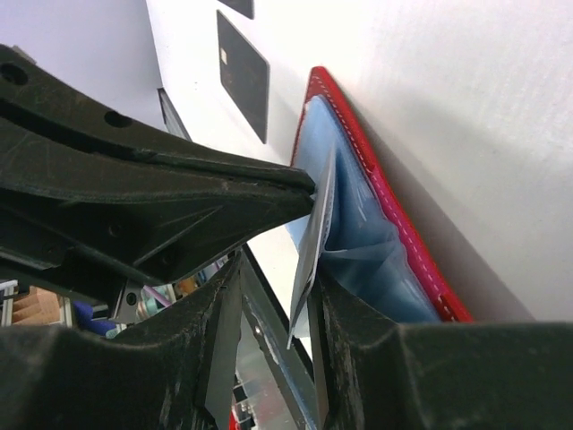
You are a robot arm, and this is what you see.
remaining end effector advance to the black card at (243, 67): 13 cm
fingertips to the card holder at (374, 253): 5 cm
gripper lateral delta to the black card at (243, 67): left by 2 cm
